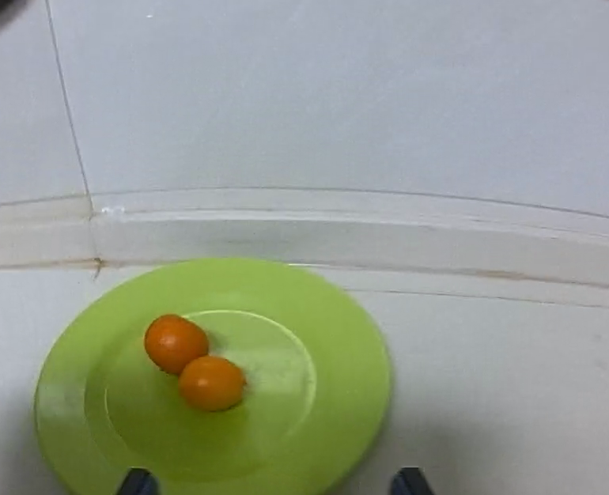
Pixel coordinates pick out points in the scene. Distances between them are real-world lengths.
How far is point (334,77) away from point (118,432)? 27.3 cm
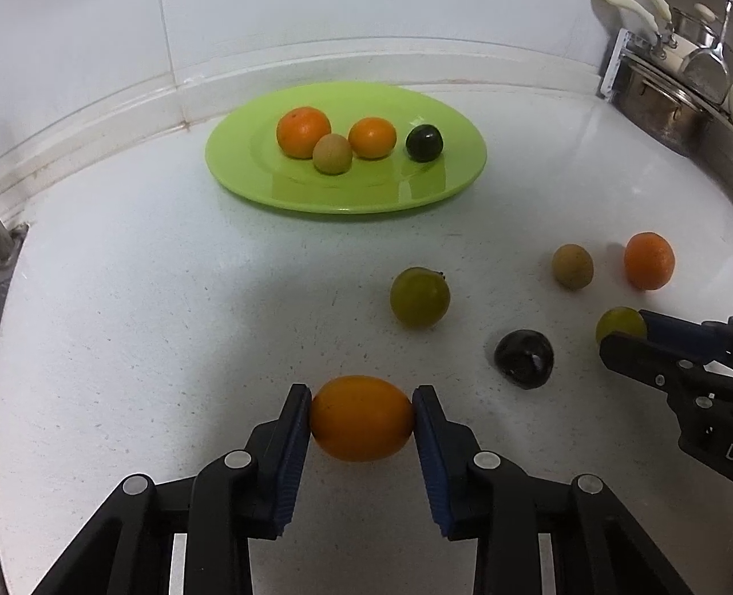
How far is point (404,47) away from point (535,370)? 39.5 cm
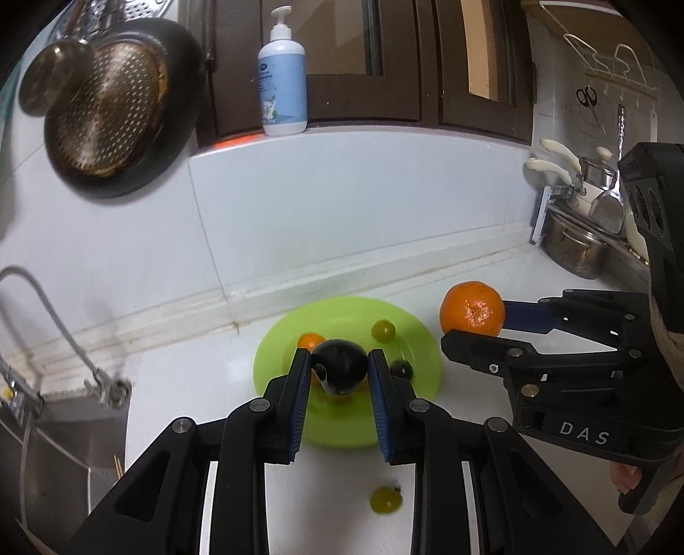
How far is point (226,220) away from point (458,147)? 37.6 cm
